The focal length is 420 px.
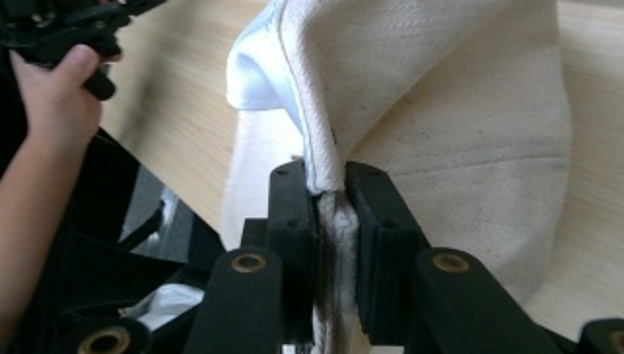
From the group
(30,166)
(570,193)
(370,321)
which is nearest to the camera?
(370,321)

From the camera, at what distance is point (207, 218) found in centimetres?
36.6

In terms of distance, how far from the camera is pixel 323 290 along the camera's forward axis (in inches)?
3.52

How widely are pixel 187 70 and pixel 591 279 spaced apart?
350mm

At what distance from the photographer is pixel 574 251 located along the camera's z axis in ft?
0.63

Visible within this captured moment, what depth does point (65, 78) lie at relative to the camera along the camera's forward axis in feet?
1.08

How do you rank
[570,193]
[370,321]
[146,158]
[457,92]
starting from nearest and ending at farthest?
[370,321], [457,92], [570,193], [146,158]

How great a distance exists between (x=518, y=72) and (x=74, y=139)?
367mm

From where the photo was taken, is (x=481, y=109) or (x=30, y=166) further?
(x=30, y=166)

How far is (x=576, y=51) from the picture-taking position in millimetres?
194

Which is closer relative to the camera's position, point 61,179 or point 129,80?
point 61,179

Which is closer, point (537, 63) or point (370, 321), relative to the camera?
point (370, 321)

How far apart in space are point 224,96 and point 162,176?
0.389ft

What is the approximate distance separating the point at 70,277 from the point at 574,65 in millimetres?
526

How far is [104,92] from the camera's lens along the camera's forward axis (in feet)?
1.27

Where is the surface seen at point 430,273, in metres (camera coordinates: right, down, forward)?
(0.019, 0.016, 0.070)

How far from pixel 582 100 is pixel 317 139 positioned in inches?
6.18

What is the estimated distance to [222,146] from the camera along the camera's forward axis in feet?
1.17

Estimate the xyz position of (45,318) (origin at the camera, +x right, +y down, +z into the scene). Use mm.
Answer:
(-307, 163, 469)

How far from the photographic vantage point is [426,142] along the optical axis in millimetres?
153

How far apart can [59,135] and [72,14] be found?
0.355 feet

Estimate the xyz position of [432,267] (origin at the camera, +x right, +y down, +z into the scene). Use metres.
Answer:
(0.020, 0.015, 0.072)

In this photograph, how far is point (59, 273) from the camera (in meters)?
0.47
